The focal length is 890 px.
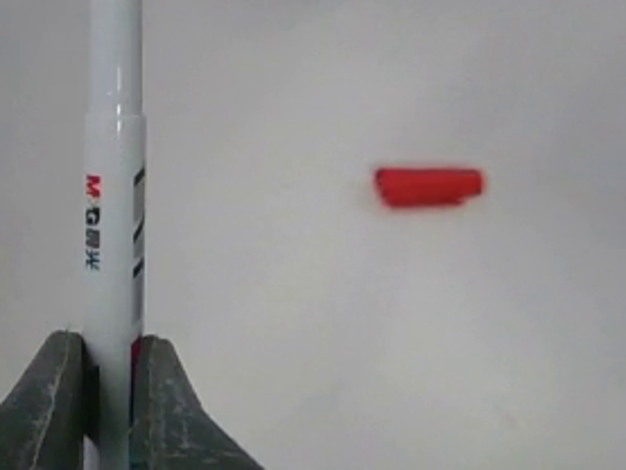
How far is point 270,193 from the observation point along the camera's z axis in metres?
0.324

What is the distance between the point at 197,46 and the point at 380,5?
0.264ft

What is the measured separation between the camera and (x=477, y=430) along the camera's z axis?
1.067ft

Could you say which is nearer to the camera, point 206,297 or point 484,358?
point 206,297

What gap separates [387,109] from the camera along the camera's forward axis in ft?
1.156

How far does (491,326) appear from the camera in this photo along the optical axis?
340 millimetres

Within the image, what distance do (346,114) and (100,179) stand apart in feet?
0.717

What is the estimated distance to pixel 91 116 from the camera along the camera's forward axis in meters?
0.134

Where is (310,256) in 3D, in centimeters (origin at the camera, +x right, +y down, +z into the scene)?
(-0.1, 0.8, 32.2)

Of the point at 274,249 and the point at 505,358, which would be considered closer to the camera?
the point at 274,249

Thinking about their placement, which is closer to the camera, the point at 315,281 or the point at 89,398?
the point at 89,398

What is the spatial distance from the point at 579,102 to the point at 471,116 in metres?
0.051

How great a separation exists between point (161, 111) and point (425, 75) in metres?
0.110

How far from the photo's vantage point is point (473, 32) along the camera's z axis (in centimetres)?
37.8

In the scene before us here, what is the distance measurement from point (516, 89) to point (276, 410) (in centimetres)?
16.8

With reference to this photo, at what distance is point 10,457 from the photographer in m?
0.088

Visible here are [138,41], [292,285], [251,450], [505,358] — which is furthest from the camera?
[505,358]

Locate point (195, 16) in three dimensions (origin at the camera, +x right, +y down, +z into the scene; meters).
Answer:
(-0.044, -0.083, 0.334)

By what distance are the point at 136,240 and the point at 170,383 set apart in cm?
2.9

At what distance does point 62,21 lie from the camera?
0.314m

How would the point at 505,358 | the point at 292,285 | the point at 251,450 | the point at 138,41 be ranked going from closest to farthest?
the point at 138,41 → the point at 251,450 → the point at 292,285 → the point at 505,358

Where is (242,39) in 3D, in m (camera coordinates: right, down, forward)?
(-0.027, -0.074, 0.339)

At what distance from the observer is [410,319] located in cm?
32.9
